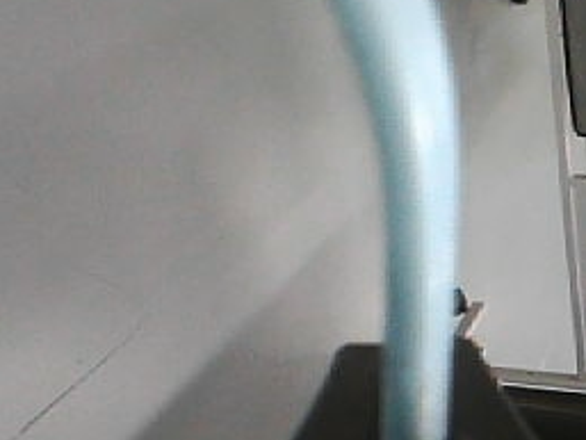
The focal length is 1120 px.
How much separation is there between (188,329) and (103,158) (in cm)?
31.2

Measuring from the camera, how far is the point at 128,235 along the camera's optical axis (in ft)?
5.06

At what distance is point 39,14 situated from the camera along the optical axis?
4.524ft

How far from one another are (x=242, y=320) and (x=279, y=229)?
7.03 inches

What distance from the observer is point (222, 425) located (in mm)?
1753

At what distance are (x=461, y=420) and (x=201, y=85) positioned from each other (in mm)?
1609

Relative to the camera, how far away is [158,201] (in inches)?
62.83

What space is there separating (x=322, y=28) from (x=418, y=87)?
194.5 cm

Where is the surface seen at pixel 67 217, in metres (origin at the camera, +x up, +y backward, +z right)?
(0.004, -1.440, -0.279)

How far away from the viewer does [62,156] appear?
142.7 centimetres

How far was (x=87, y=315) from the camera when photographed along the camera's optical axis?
1.48 meters

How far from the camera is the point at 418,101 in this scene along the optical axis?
85 mm

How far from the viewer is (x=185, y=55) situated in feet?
5.41

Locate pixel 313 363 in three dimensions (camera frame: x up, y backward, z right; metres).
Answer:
(-0.252, -1.997, 0.038)

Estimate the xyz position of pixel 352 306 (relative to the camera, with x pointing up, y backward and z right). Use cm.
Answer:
(-16.4, -212.0, 11.2)

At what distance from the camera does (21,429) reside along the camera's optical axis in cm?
138.5
